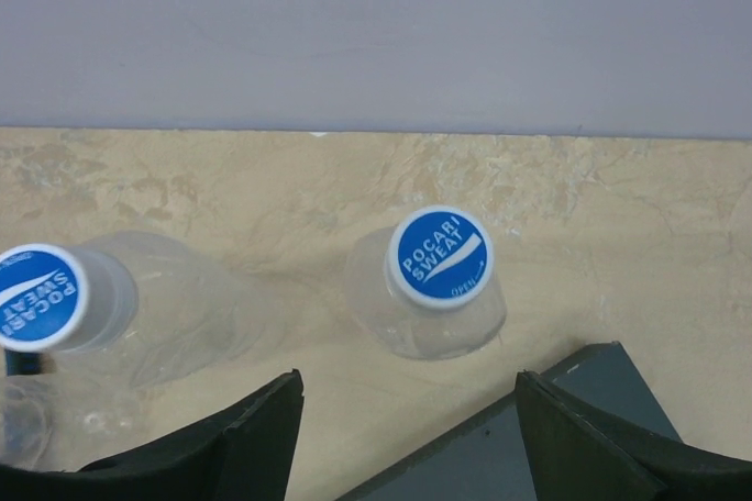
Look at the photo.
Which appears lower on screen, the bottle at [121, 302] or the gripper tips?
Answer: the gripper tips
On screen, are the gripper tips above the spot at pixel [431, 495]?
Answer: yes
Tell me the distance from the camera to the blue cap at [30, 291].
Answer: 0.125 metres
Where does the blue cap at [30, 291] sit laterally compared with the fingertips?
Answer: left 0.100 metres
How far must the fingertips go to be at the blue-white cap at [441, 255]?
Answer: 0.045 metres
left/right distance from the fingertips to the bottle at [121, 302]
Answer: left 0.085 metres
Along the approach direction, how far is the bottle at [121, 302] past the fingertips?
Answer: 0.015 metres
